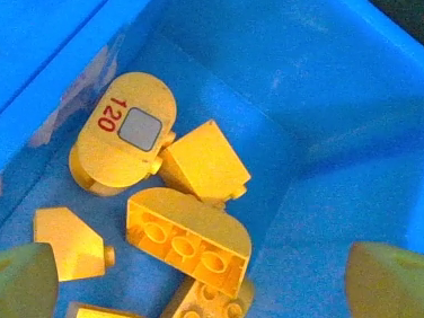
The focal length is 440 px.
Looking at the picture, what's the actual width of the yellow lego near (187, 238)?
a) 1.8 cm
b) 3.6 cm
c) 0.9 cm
b) 3.6 cm
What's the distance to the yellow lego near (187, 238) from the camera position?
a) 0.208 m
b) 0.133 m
a) 0.208 m
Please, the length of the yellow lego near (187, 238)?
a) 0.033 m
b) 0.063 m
b) 0.063 m
